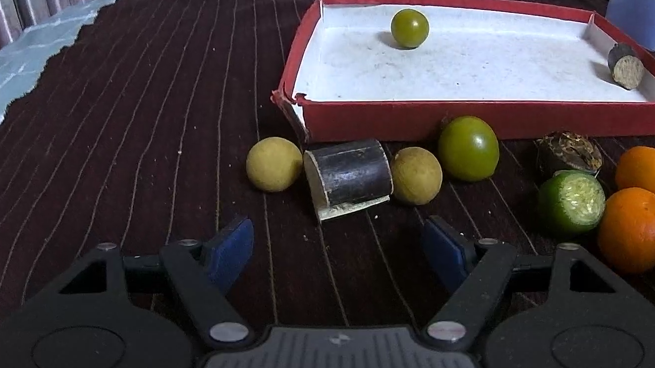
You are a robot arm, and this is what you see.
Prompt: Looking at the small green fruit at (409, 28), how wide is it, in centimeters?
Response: 3.4cm.

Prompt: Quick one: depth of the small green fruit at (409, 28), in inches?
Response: 11.8in.

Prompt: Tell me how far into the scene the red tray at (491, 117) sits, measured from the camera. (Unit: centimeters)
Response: 19.3cm.

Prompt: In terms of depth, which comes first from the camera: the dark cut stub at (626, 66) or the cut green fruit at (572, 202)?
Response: The cut green fruit.

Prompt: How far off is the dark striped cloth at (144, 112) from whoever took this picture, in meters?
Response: 0.253m.

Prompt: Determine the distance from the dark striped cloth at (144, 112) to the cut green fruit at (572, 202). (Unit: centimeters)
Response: 27.9cm.

